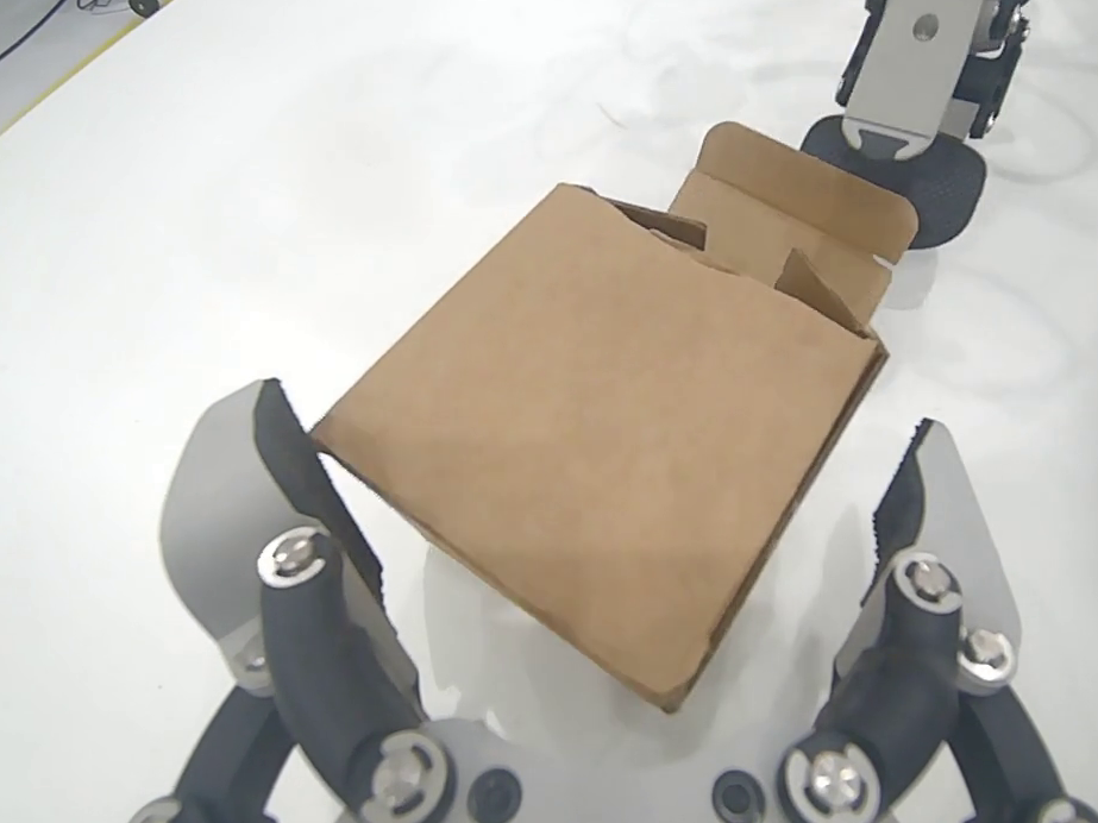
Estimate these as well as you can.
Jaw opening for the cardboard at (614,412)?
79 mm
Estimate depth: the cardboard at (614,412).
105 mm
